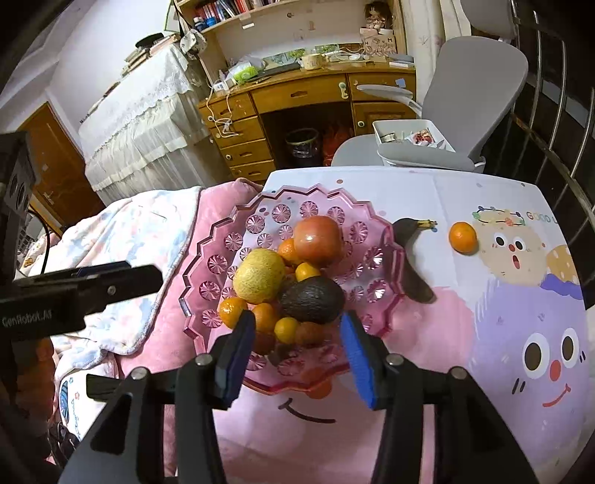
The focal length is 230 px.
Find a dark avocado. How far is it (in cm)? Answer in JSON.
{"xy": [312, 298], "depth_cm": 24.0}
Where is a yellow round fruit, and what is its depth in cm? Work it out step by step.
Pixel: (259, 275)
Edges: (246, 301), (275, 252)
Apparent size = √((275 - 246)² + (301 - 252)²) = 57 px
Physical size ≈ 7.1 cm
Depth = focal length · physical size / apparent size = 230 · 7.1 / 57 = 28.6 cm
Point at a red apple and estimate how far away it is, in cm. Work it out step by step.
Pixel: (318, 238)
Edges: (314, 216), (321, 267)
Apparent size = √((321 - 314)² + (267 - 216)²) = 51 px
Physical size ≈ 6.3 cm
Depth = focal length · physical size / apparent size = 230 · 6.3 / 51 = 28.4 cm
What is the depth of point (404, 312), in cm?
26.1
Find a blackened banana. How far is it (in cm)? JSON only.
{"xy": [409, 270], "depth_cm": 26.5}
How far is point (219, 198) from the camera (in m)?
0.68
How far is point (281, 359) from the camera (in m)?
0.23
